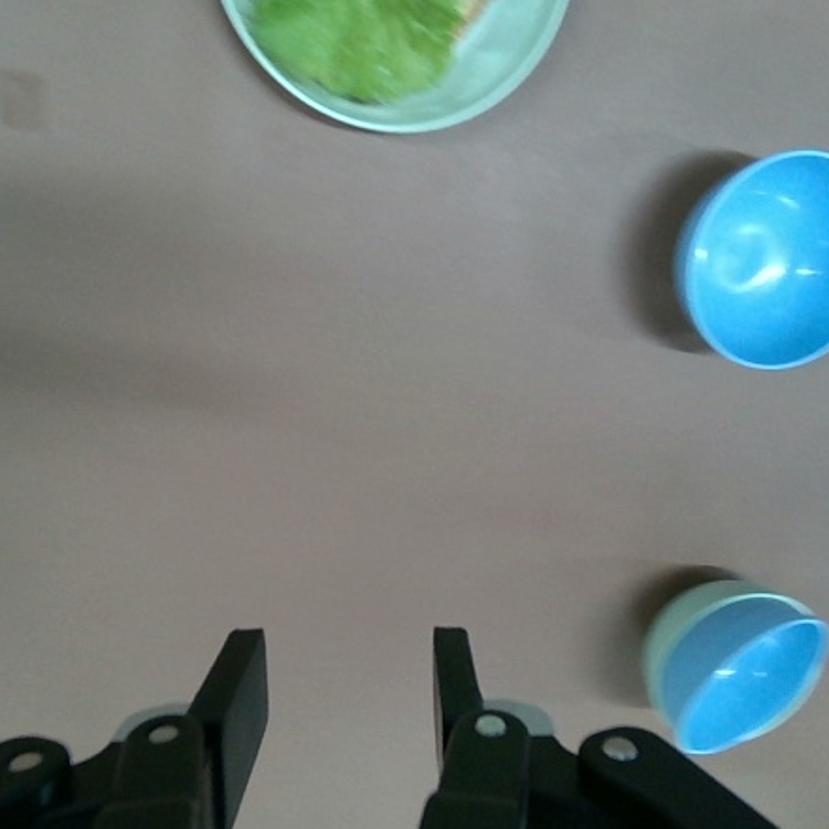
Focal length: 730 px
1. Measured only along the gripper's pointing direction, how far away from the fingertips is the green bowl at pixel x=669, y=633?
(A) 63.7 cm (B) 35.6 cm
(B) 35.6 cm
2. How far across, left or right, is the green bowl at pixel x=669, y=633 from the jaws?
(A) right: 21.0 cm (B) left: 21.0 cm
(A) right: 21.0 cm
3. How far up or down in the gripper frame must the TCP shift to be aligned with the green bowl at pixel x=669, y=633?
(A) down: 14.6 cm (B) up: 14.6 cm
(A) down: 14.6 cm
